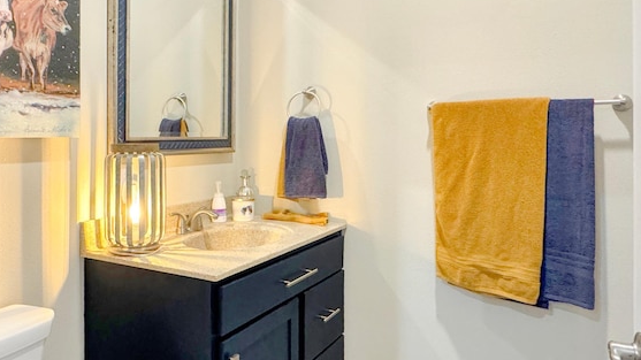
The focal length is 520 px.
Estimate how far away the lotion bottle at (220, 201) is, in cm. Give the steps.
Endpoints: (216, 181), (220, 222)
Actual size ≈ 16.2 cm
Size in pixels = √((220 - 216)² + (222 - 181)²) = 41 px
Distance = focal length × actual size / size in pixels = 520 × 16.2 / 41 = 205.5 cm
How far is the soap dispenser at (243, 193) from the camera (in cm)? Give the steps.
Endpoints: (243, 169), (243, 221)
Actual size ≈ 21.1 cm
Size in pixels = 221 - 169 = 52 px
Distance = focal length × actual size / size in pixels = 520 × 21.1 / 52 = 211.0 cm
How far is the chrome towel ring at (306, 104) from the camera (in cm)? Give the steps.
Endpoints: (287, 104), (322, 104)
Actual size ≈ 14.2 cm
Size in pixels = 322 - 287 = 35 px
Distance = focal length × actual size / size in pixels = 520 × 14.2 / 35 = 211.0 cm
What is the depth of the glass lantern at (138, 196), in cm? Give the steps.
Endpoints: (135, 151), (134, 253)
Actual size ≈ 30.3 cm
Size in pixels = √((135 - 134)² + (253 - 151)²) = 102 px
Distance = focal length × actual size / size in pixels = 520 × 30.3 / 102 = 154.5 cm
